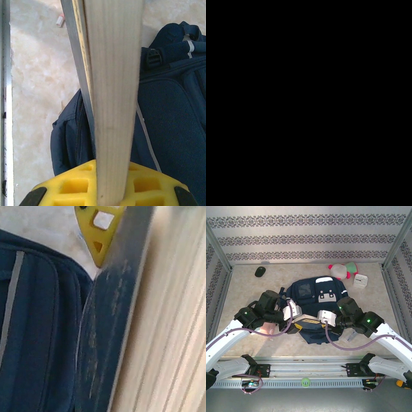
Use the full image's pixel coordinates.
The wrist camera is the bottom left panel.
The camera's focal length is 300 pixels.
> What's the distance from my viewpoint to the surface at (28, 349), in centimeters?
31.0 centimeters or so.
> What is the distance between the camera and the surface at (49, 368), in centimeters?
29.9 centimeters from the camera.
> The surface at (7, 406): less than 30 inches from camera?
yes
